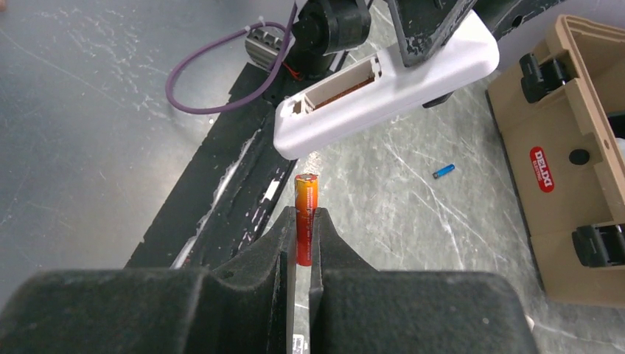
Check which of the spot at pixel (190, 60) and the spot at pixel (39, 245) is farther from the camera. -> The spot at pixel (190, 60)
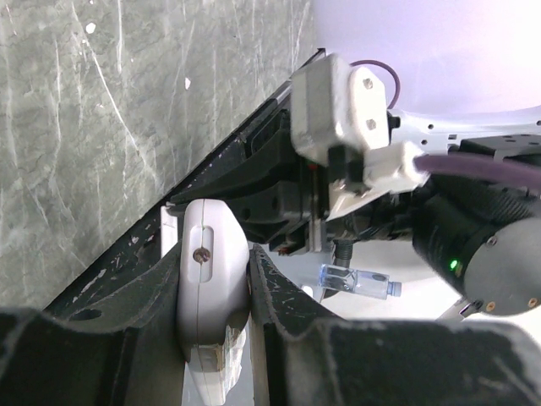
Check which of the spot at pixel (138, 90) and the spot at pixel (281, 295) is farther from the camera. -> The spot at pixel (138, 90)
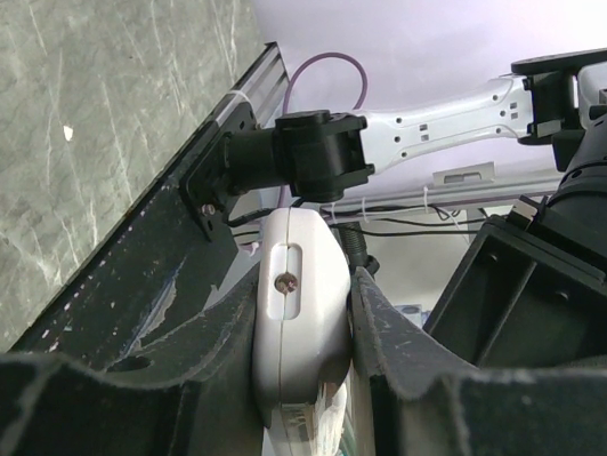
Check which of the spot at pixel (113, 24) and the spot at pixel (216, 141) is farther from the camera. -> The spot at pixel (216, 141)
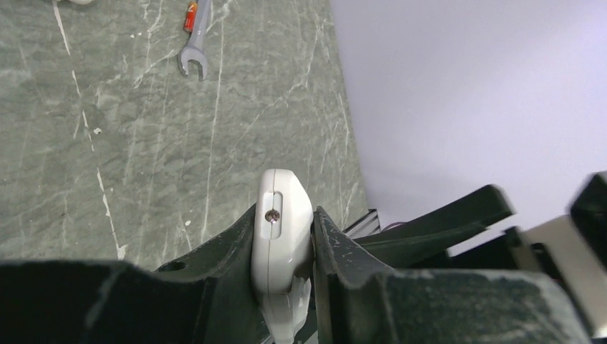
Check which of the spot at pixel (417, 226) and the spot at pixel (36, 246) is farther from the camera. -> The spot at pixel (36, 246)
